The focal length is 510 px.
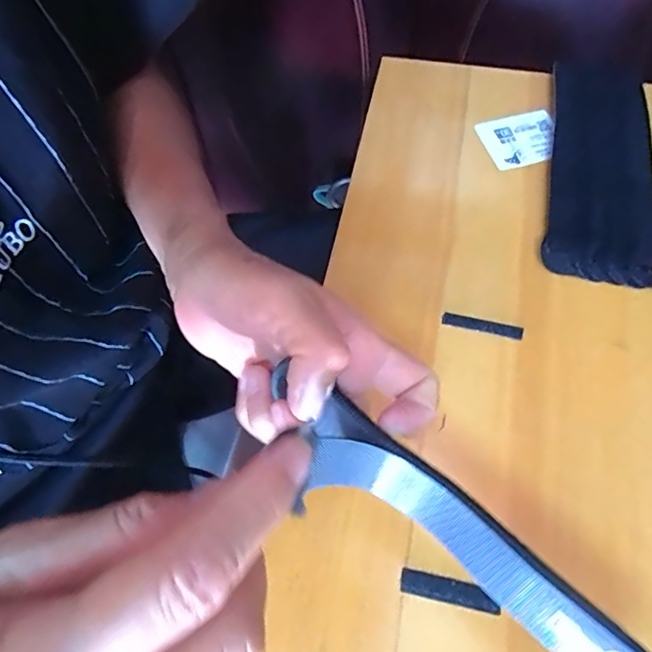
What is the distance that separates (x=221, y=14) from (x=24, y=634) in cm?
68.9

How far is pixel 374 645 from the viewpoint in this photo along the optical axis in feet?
0.76

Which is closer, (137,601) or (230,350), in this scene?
(137,601)

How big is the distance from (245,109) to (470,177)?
1.428 feet

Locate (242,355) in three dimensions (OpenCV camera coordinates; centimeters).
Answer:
(-4.0, 1.4, 23.9)

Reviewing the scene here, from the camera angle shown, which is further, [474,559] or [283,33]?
[283,33]

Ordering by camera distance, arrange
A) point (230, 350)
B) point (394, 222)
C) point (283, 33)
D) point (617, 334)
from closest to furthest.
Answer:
point (230, 350)
point (617, 334)
point (394, 222)
point (283, 33)

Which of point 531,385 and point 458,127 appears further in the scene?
point 458,127

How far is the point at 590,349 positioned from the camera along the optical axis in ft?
0.97

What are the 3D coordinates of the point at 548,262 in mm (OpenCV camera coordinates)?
(141, -40, 322)

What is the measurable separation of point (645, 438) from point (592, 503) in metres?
0.05

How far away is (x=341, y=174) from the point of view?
72.4cm

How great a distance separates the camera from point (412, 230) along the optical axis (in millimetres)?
343

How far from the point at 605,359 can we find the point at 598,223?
0.09m

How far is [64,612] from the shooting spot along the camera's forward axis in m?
0.11

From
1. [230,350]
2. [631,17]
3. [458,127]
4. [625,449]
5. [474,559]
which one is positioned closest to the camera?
[474,559]

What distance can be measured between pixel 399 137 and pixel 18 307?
0.28m

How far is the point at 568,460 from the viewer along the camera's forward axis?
27.2 centimetres

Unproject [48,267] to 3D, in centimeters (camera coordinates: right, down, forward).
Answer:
(-14.9, -3.1, 27.2)

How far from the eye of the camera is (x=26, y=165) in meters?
0.23

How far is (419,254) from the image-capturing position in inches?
13.05

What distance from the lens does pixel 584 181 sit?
0.35 m

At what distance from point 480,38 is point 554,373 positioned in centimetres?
44.7
